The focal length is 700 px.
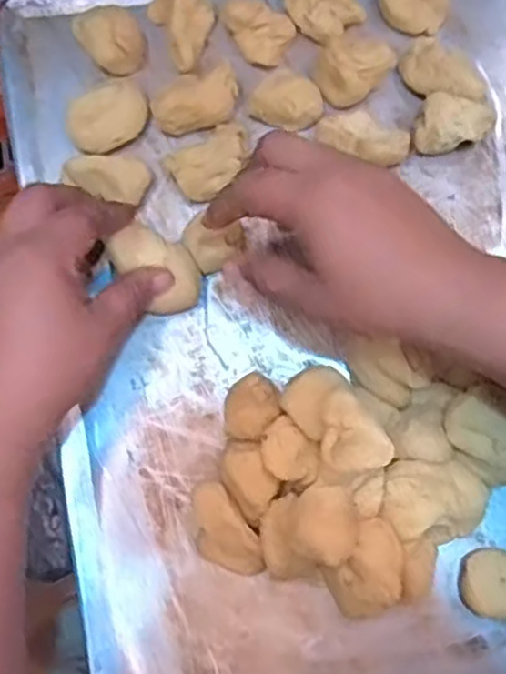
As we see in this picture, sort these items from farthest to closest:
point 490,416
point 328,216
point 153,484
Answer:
point 153,484
point 490,416
point 328,216

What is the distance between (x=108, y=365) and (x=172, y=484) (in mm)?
75

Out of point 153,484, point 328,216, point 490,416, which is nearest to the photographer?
point 328,216

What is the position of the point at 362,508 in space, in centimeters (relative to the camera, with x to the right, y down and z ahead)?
(5.6, 8.7, 35.3)

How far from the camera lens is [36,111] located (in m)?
0.419

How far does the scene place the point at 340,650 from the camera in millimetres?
376

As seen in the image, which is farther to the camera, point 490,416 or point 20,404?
point 490,416

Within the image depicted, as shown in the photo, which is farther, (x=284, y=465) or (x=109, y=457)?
(x=109, y=457)

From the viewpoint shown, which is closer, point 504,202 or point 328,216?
point 328,216

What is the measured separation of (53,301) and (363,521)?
18.3 cm

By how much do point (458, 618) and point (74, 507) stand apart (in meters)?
0.216

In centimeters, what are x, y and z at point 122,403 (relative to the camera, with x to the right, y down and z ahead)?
(-7.2, 3.7, 40.0)

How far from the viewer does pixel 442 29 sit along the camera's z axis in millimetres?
436

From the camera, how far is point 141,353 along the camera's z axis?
0.404 metres

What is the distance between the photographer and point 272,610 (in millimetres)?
382

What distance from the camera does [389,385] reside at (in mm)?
379

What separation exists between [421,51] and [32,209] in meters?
0.246

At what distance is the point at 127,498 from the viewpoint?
391 millimetres

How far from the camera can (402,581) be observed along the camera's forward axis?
1.139 ft

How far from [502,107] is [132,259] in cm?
24.2

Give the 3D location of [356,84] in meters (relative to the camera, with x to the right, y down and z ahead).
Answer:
(0.061, -0.149, 0.409)

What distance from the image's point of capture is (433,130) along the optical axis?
0.405 metres

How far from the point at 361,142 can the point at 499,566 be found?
249mm
